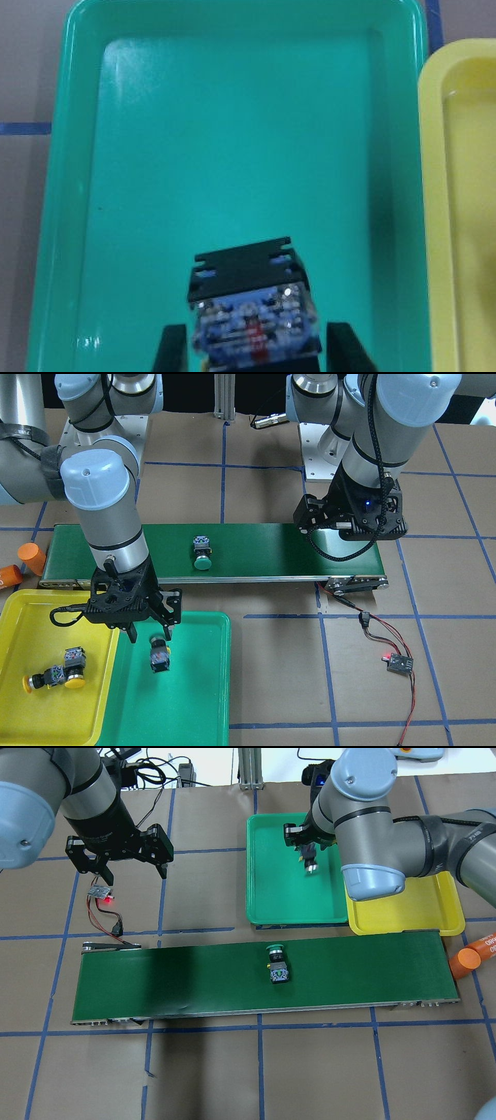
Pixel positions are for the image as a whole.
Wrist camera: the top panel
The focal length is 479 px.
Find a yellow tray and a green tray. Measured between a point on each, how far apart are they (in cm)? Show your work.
Yellow tray: at (465, 241), depth ≈ 31.0 cm
Green tray: at (198, 136), depth ≈ 34.3 cm
Gap across the image ≈ 18.9 cm
Depth gap = 34.3 − 31.0 = 3.3 cm
Total distance = √(gap across the image² + depth gap²) = √(18.9² + 3.3²) = 19.2 cm
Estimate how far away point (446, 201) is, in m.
0.289
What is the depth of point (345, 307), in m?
0.309
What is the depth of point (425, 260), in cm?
28.5
